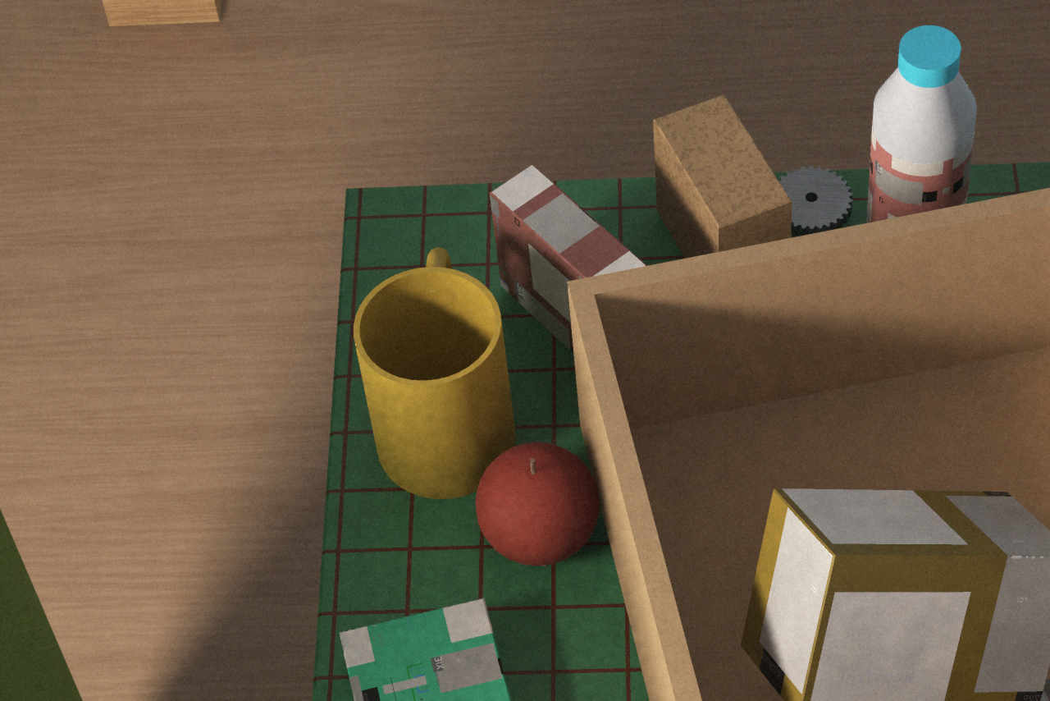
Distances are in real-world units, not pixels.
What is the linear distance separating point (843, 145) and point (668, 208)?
105.0cm

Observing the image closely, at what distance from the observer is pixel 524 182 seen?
130.5 cm

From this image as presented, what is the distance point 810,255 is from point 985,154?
46.97 inches

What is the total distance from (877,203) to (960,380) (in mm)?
103

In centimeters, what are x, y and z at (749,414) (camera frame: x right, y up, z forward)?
(11.5, -3.3, 130.2)

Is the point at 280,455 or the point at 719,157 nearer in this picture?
the point at 719,157

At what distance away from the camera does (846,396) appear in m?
1.304

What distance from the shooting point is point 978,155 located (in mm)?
2364

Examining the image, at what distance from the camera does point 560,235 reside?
1.283m

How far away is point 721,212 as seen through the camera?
50.72 inches

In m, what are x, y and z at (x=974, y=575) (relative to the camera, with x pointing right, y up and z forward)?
(0.192, -0.096, 1.088)

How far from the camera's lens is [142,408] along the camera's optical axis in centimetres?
225.7

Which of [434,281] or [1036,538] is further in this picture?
[434,281]

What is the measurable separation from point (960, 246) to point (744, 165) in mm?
131

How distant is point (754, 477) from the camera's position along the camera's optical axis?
1.279 m

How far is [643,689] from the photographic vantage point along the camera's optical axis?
1215 millimetres

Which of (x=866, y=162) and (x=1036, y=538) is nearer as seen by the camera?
(x=1036, y=538)
